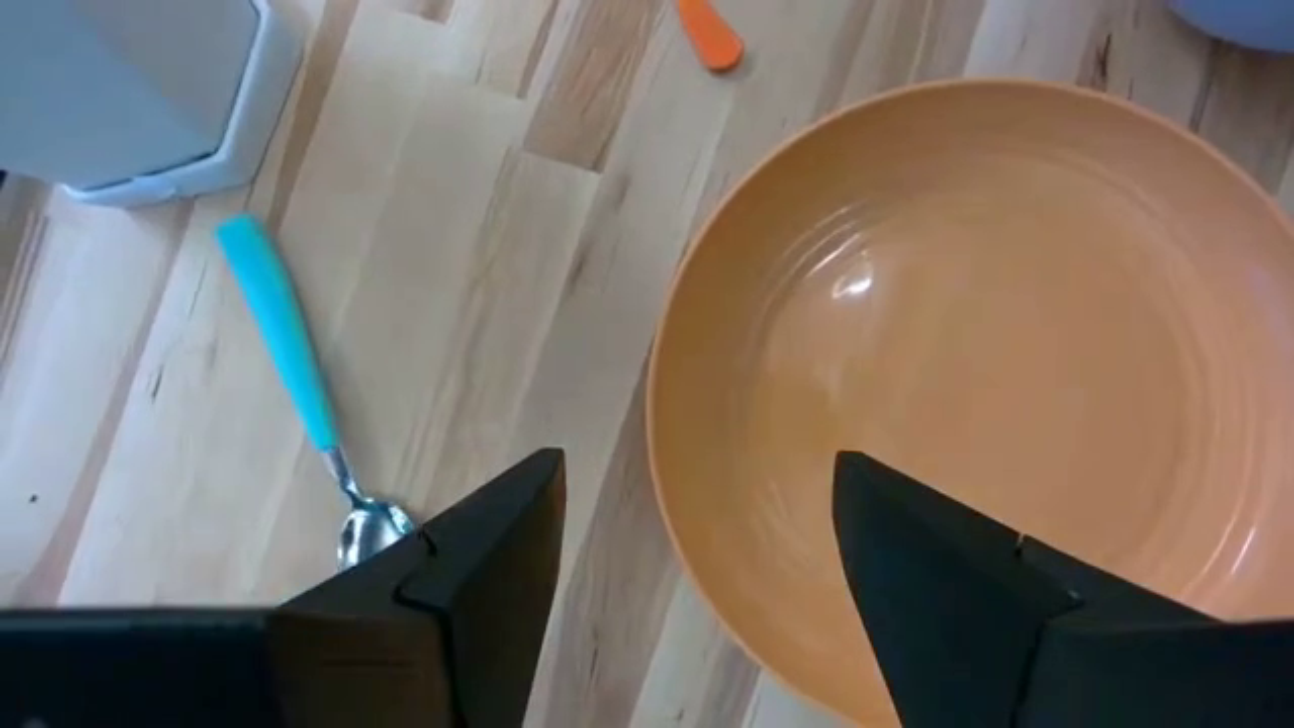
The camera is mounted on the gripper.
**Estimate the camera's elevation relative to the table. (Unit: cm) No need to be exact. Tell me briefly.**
The camera is 28 centimetres above the table.

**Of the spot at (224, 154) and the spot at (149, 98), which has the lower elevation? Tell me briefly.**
Of the spot at (224, 154) and the spot at (149, 98), the spot at (224, 154) is lower.

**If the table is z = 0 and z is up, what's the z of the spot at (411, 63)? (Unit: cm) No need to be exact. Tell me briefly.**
Measured up from the table, the spot at (411, 63) is at 0 centimetres.

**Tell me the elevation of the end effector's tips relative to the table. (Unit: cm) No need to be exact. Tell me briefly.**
The fingertips are 17 centimetres off the table.

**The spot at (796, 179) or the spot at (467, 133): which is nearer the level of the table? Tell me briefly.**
Of the spot at (796, 179) and the spot at (467, 133), the spot at (467, 133) is lower.

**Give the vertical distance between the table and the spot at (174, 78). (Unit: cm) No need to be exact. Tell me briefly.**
Measured up from the table, the spot at (174, 78) is at 6 centimetres.

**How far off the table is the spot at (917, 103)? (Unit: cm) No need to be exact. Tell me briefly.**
The spot at (917, 103) is 3 centimetres above the table.

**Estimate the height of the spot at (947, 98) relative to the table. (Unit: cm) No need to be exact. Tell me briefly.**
Relative to the table, the height of the spot at (947, 98) is 3 centimetres.

